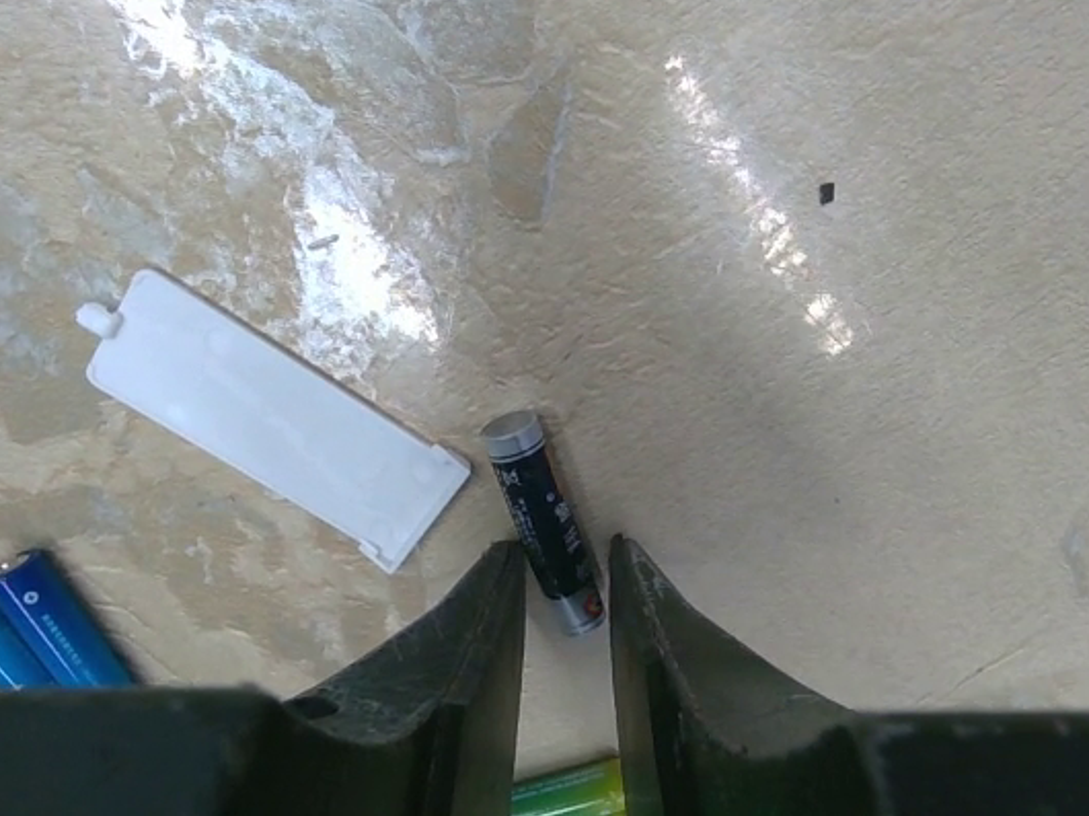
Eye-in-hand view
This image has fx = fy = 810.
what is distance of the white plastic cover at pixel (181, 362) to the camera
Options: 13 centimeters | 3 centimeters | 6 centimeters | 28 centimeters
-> 13 centimeters
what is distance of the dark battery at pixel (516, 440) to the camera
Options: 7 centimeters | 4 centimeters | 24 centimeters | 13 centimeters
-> 13 centimeters
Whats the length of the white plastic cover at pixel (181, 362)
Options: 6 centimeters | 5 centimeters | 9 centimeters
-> 6 centimeters
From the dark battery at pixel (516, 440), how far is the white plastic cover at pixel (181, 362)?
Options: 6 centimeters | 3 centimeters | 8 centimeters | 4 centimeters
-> 6 centimeters
